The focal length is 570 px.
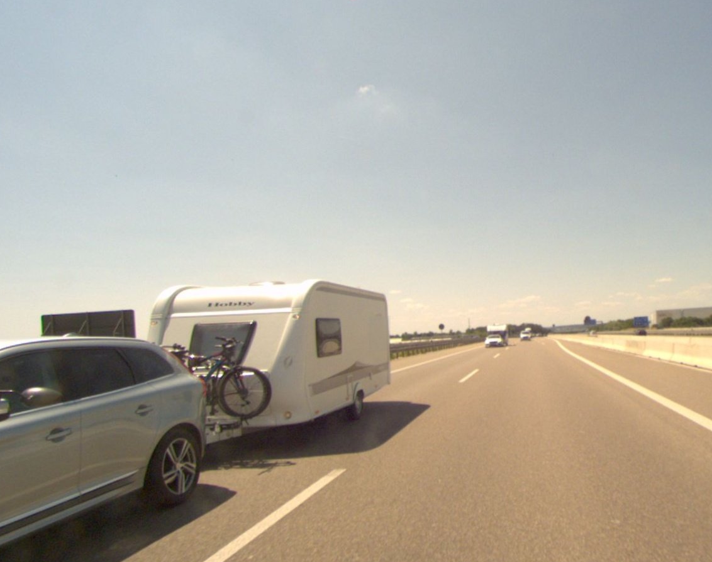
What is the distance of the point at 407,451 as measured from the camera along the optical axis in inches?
322

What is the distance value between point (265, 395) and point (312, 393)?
88cm

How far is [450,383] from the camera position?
60.2 feet

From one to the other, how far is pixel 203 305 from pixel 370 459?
3574mm

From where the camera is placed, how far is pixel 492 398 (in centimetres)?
1372

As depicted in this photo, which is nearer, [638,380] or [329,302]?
[329,302]

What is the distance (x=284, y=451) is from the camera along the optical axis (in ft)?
29.5

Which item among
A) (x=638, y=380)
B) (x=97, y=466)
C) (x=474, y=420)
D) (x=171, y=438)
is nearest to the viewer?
(x=97, y=466)

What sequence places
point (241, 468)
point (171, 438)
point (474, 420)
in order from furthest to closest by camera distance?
point (474, 420) > point (241, 468) > point (171, 438)

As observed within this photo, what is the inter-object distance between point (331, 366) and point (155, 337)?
2.47 metres

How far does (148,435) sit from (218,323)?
366 centimetres

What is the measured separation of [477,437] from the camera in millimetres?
8800

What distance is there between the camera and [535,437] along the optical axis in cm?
839

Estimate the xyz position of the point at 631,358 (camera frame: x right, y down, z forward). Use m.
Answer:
(13.75, 3.78, 26.20)

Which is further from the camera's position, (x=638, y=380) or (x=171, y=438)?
(x=638, y=380)

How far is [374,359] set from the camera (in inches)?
482

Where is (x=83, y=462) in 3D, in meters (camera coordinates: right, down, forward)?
(-1.93, 1.38, 4.92)

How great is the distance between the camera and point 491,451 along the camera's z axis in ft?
24.9

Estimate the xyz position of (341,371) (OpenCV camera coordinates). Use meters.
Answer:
(-0.16, 1.56, 10.19)

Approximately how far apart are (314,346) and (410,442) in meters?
2.06

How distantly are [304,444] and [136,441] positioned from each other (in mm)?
4274

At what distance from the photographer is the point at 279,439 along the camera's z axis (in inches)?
405
